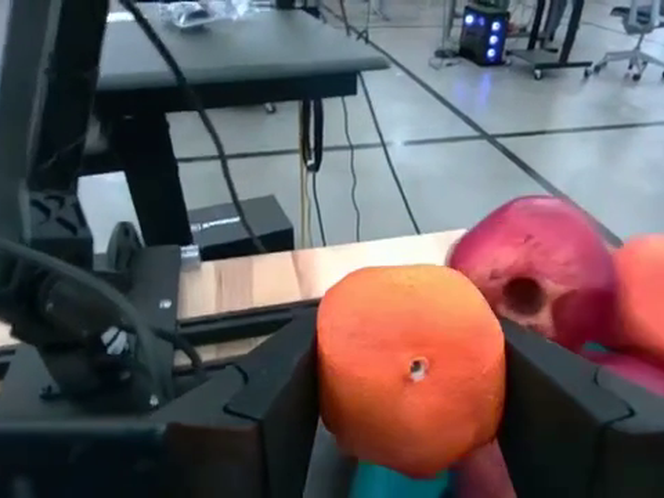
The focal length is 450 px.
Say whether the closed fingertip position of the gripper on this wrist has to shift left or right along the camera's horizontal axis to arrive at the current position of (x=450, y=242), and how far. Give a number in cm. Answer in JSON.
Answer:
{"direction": "right", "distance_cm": 12.6}

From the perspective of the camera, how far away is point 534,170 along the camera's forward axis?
2595 millimetres

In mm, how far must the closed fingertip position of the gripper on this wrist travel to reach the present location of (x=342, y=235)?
1985

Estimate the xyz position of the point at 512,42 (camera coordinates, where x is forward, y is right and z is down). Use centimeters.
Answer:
(455.3, 187.7, -214.5)

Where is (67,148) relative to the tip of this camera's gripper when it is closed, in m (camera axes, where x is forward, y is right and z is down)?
(0.181, -0.182, -0.082)

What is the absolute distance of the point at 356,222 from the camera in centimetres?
218.4

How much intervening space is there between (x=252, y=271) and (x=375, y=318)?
0.425m

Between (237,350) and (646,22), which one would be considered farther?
(646,22)

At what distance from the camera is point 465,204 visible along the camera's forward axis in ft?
7.555

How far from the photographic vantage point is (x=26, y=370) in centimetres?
37.1

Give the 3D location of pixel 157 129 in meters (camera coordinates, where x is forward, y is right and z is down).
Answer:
(0.673, -0.254, -0.174)

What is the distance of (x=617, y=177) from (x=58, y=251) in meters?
2.918

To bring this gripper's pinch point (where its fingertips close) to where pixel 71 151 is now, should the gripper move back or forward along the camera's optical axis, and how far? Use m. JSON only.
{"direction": "forward", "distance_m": 0.185}

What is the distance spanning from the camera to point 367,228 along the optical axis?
83.74 inches

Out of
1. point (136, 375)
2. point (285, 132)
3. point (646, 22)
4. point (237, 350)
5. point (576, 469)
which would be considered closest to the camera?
point (576, 469)

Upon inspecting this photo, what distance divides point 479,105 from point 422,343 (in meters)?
3.739

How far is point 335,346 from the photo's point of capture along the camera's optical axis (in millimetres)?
81

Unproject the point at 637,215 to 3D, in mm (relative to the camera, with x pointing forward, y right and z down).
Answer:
(2185, 1554, -173)

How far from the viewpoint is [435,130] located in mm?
3080

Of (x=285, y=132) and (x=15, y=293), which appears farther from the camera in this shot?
(x=285, y=132)

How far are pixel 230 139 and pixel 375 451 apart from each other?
296.5 centimetres

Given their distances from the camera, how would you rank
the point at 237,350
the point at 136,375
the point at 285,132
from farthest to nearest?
the point at 285,132
the point at 237,350
the point at 136,375

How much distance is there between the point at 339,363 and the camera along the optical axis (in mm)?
79

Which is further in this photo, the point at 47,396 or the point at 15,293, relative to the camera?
the point at 47,396

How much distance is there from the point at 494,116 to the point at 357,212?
1.707 meters

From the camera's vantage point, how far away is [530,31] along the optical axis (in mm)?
4514

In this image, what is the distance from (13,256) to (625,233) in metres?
2.402
